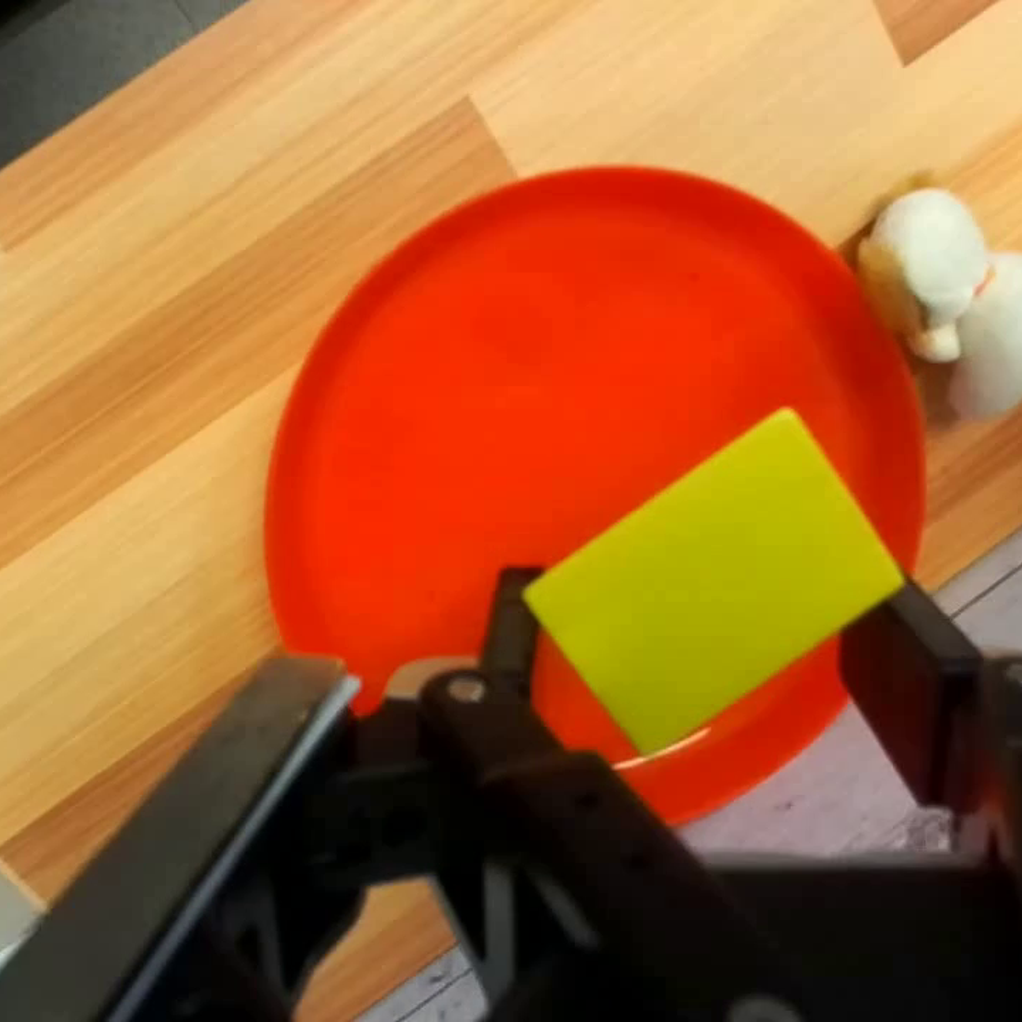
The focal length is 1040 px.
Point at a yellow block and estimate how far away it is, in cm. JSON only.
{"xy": [740, 565], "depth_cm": 14.7}
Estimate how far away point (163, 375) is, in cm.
26.9
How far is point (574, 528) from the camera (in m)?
0.295
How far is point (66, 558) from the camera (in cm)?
27.3
